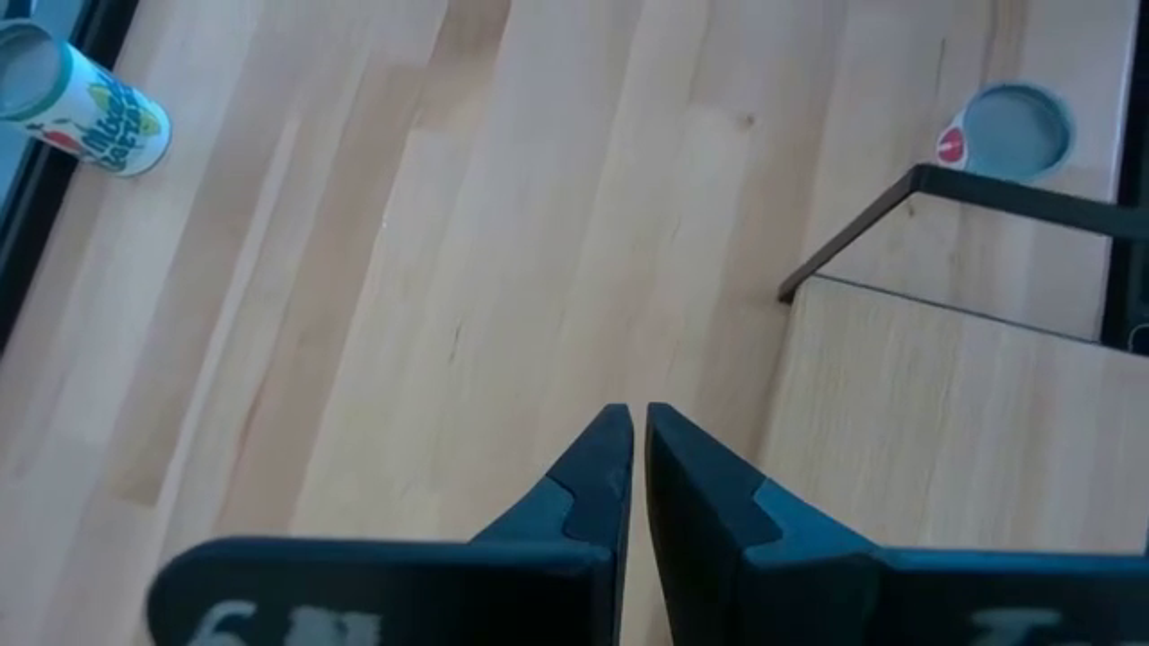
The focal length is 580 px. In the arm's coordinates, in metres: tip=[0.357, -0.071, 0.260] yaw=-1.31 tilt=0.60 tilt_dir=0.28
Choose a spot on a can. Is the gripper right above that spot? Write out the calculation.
Can: pixel (69, 104)
Spot straight below the gripper: (603, 462)
Gap right in the image ≈ -0.328 m
Gap up in the image ≈ 0.212 m
Image right, in the arm's axes = (cos(yaw), sin(yaw)) = (cos(-1.31), sin(-1.31)) = (0.258, -0.966)
Image up, in the arm's axes = (-sin(yaw), cos(yaw)) = (0.966, 0.258)
Move = gap right · image right + gap up · image up = -0.328 · (0.258, -0.966) + 0.212 · (0.966, 0.258) = (0.120, 0.372) m
Goal = tip + move = (0.357, -0.071) + (0.120, 0.372) = (0.477, 0.301) m
Length of the move = √(0.120² + 0.372²) = 0.391 m
Lined up (within 0.02 m)? 0.391 ≥ 0.02, so no
